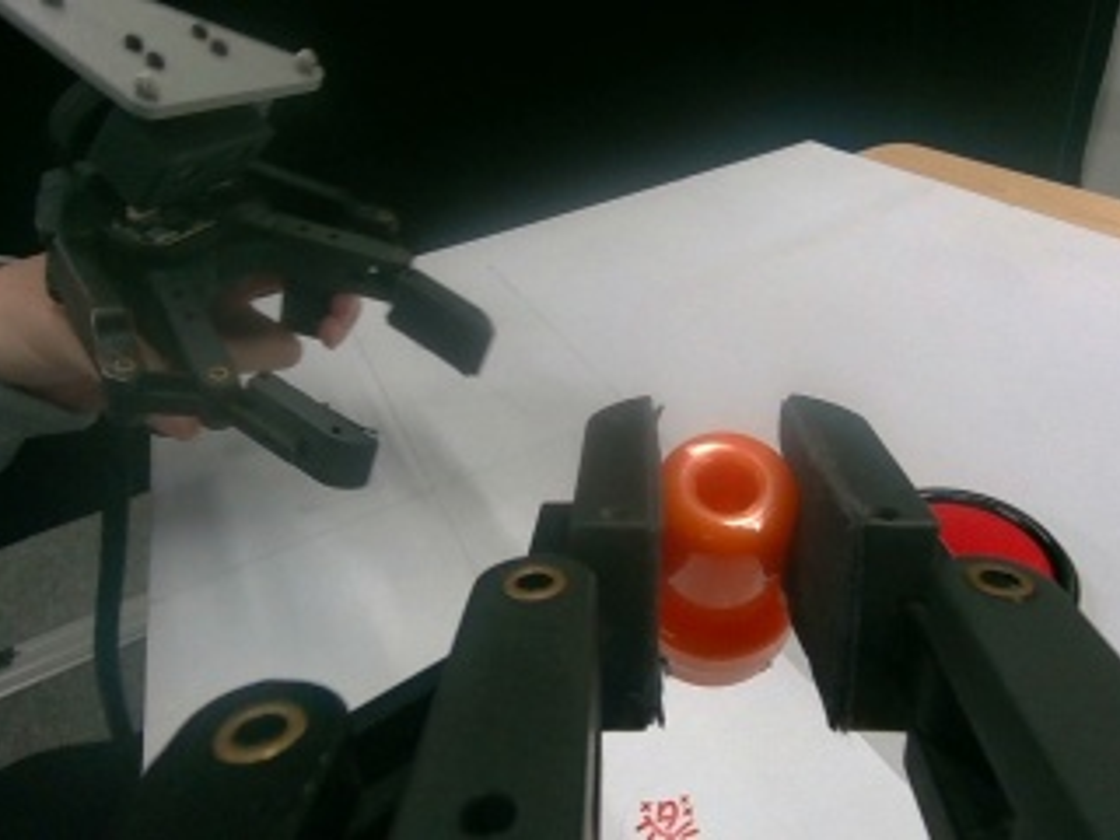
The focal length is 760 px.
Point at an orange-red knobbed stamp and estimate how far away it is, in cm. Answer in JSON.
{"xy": [722, 554], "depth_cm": 9.1}
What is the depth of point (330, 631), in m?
0.253
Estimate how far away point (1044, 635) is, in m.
0.062
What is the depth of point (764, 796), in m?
0.192
